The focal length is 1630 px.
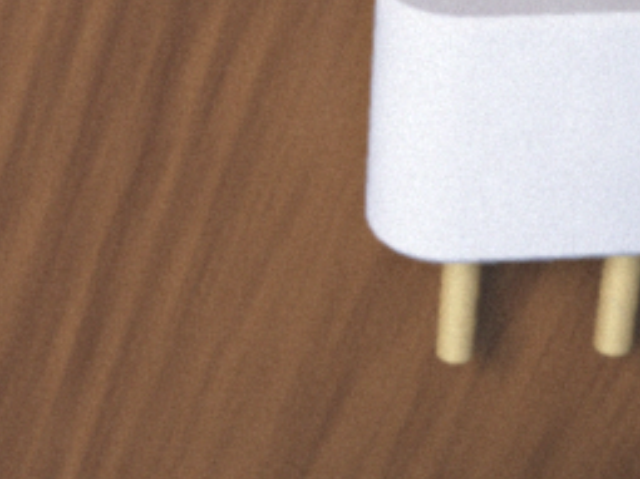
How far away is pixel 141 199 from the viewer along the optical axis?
0.190 meters

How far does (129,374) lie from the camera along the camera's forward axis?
202mm

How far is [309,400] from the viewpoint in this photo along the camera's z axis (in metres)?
0.208

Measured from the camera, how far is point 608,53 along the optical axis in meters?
0.168

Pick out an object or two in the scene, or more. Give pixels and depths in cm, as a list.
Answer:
- plug [560,119]: 17.1 cm

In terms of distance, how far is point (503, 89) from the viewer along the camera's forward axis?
0.168 metres
